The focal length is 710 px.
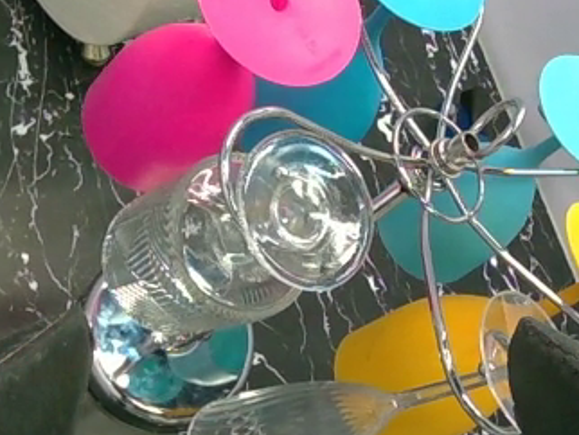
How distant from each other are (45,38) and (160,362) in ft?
0.981

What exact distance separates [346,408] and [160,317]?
0.100 metres

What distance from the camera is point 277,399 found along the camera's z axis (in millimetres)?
361

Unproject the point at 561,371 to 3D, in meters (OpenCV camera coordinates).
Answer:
(0.045, 0.025, 0.115)

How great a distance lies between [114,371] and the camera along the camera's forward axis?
512 millimetres

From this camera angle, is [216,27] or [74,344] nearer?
[74,344]

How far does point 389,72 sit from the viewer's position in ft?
2.788

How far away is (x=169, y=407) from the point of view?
20.58 inches

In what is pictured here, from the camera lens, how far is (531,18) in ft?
3.202

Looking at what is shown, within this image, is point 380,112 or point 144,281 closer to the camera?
point 144,281

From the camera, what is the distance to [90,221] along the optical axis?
1.869 ft

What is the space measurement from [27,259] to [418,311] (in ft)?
0.995

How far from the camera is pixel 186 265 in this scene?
0.255m

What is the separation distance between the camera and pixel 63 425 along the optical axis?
133mm

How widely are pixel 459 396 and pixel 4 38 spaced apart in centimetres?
50.6

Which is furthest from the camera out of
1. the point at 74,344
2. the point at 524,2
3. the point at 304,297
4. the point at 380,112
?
the point at 524,2

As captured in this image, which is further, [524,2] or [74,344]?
[524,2]

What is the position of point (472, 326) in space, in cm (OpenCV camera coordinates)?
(9.6, 5.7, 36.9)

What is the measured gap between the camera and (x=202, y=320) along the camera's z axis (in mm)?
273

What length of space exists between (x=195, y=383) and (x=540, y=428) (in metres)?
0.439

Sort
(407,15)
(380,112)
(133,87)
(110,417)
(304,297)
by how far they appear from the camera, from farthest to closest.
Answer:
(380,112), (304,297), (110,417), (133,87), (407,15)

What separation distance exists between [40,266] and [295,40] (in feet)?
1.088

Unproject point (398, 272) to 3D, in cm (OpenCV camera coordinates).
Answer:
(11.3, 5.7, 72.9)
